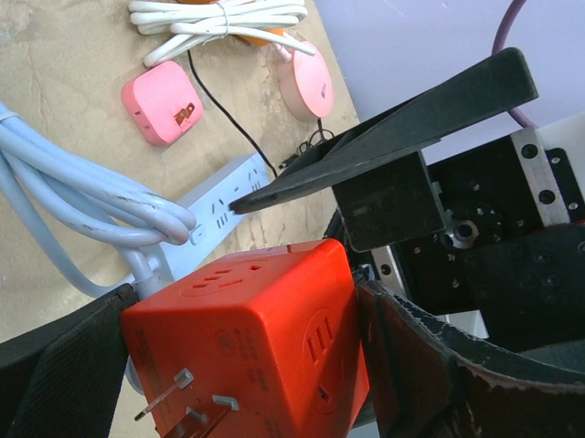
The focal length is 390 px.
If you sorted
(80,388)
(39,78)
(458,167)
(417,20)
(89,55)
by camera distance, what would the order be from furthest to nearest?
(417,20)
(89,55)
(39,78)
(458,167)
(80,388)

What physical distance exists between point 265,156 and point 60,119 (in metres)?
0.24

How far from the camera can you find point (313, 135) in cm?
55.6

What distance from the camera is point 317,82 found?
1.751 ft

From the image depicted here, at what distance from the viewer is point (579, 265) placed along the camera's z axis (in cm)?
15.5

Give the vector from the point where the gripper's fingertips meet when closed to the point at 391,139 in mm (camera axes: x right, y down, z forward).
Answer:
(52, -56, 5)

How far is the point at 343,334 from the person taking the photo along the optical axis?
0.405 feet

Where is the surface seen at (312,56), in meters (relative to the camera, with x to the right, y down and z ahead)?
(0.026, -0.219, 0.529)

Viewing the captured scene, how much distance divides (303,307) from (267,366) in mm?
20

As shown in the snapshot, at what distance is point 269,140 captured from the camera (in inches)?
18.45

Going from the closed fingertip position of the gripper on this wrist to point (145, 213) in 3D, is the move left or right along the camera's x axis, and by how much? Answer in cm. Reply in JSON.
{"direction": "left", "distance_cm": 3.9}

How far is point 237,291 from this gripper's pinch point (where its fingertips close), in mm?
41

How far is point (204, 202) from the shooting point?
0.32m

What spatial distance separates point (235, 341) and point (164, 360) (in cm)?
2.8

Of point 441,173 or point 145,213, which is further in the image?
point 441,173

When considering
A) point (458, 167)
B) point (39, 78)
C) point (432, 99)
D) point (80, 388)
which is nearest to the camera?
point (80, 388)

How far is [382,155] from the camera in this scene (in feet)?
0.49

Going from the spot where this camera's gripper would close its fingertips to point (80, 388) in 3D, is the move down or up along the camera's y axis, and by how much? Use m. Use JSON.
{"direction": "down", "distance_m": 0.017}

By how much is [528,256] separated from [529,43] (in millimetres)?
581

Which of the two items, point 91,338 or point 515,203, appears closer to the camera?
point 91,338

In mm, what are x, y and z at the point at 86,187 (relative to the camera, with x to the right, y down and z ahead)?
(-75, -11, 139)

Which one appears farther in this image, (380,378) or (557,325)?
(557,325)

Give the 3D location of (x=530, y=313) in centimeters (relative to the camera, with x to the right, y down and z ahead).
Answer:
(9.8, 3.9, 16.5)

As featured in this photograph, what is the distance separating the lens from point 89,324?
0.333 ft

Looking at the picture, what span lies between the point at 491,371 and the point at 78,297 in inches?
10.19

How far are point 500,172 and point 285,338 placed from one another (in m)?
0.13

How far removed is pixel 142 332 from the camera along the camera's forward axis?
0.11 m
